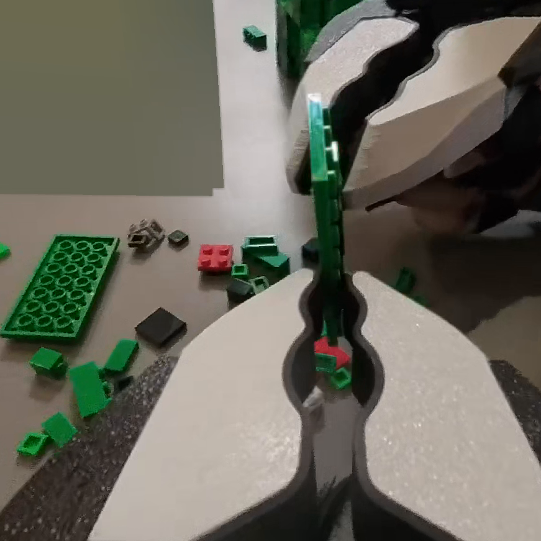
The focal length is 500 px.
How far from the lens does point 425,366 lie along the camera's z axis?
0.09 meters

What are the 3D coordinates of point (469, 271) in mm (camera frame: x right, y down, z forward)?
(104, 1, 248)

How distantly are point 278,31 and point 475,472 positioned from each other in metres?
0.39

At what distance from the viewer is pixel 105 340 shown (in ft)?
0.74

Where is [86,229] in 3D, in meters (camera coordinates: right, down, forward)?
(-0.093, -0.020, 0.279)

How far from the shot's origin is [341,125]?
15.4cm

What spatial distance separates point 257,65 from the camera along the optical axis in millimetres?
416

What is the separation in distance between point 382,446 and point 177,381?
38 millimetres

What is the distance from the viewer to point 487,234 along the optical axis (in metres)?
0.27

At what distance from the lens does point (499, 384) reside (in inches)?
3.30

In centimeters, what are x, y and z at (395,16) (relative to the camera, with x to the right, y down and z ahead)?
(4.9, -9.4, 19.2)

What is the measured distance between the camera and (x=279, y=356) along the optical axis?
0.310 feet

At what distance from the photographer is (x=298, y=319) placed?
10.5cm

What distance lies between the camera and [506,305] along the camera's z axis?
23.1 cm
